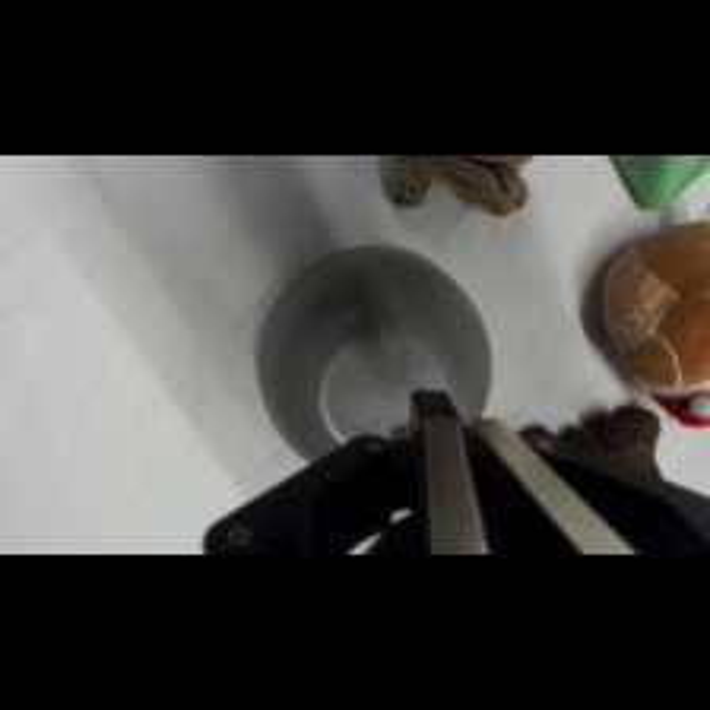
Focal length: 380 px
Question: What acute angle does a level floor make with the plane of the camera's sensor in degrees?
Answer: 16°.

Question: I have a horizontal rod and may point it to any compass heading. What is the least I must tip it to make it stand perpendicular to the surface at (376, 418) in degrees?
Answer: 87°.

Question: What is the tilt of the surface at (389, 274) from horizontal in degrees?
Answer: 43°.

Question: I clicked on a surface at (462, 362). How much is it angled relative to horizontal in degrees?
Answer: 33°.

